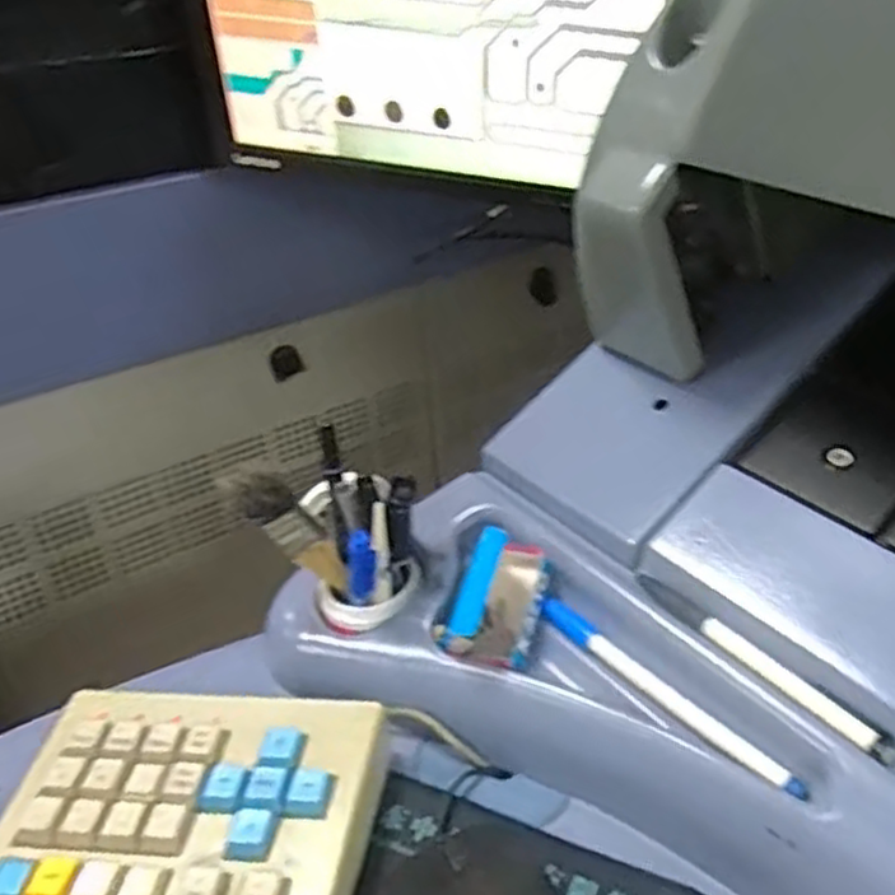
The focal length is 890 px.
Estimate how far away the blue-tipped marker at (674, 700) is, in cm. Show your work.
Edge pixels: (542, 604), (805, 801)
Physical size across the line of sight ≈ 14.9 cm
Size in the image = √((805 − 542)² + (801 − 604)²) = 329 px
Distance = focal length × physical size ÷ size in the image = 890 × 14.9 ÷ 329 = 40.3 cm
